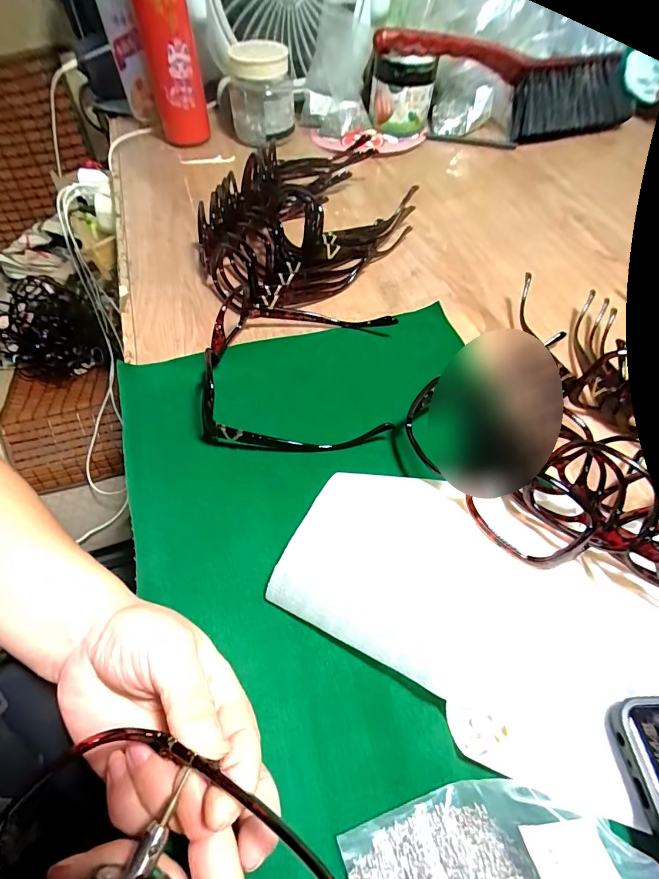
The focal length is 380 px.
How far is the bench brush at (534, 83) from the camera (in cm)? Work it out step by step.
Opposite edges: (375, 58), (625, 89)
Physical size across the line of sight ≈ 35.8 cm
Apparent size = √((625 − 375)² + (89 − 58)²) = 252 px
Distance = focal length × physical size ÷ apparent size = 380 × 35.8 ÷ 252 = 54.0 cm
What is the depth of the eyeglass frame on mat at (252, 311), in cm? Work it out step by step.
Opposite edges: (201, 424), (394, 424)
Physical size across the line of sight ≈ 15.5 cm
Apparent size = 394 − 201 = 193 px
Distance = focal length × physical size ÷ apparent size = 380 × 15.5 ÷ 193 = 30.5 cm
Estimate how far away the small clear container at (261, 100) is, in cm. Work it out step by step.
Opposite edges: (249, 40), (265, 145)
Physical size across the line of sight ≈ 15.0 cm
Apparent size = √((265 − 249)² + (145 − 40)²) = 106 px
Distance = focal length × physical size ÷ apparent size = 380 × 15.0 ÷ 106 = 53.8 cm
